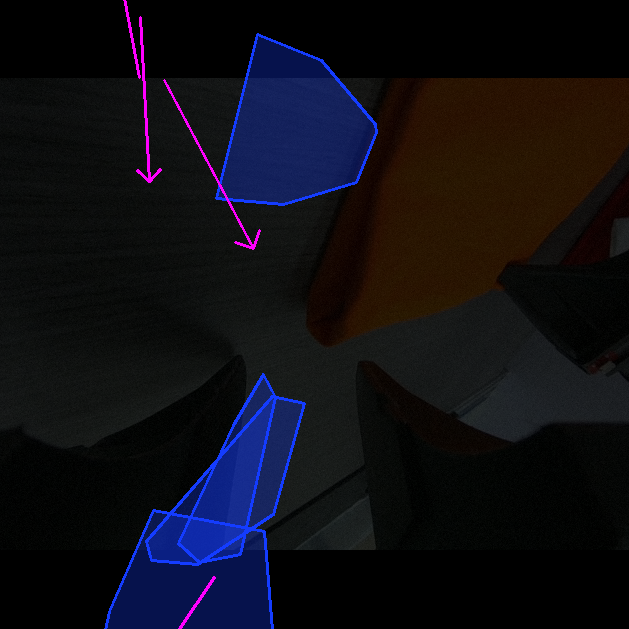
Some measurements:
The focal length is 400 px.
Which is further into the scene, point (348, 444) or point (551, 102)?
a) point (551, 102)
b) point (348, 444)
b

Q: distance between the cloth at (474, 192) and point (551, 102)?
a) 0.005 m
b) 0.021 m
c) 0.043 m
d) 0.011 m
c

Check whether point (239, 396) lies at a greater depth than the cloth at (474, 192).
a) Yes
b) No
b

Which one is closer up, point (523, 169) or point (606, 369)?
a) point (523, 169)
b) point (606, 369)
a

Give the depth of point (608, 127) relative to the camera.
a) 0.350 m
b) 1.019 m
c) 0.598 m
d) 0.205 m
d

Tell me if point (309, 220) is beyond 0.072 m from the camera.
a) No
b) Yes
b

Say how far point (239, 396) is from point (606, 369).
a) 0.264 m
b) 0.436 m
a

